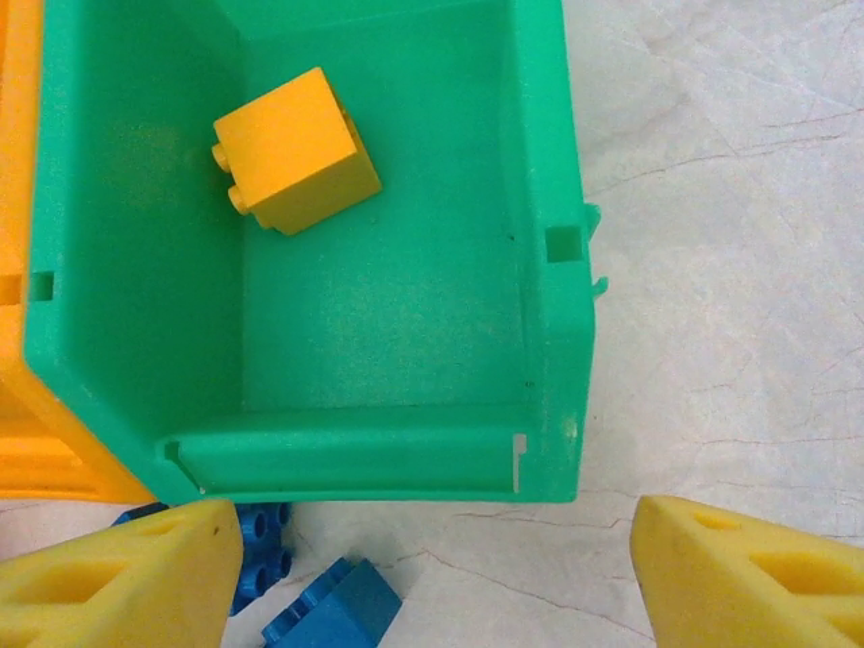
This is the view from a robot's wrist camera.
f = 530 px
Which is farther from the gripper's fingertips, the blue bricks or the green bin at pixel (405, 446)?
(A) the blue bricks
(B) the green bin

A

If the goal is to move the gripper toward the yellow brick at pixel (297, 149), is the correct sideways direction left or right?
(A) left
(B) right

A

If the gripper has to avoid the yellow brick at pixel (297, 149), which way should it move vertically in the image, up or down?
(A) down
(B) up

A

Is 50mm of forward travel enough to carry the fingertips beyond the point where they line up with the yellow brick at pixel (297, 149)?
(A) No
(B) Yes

A

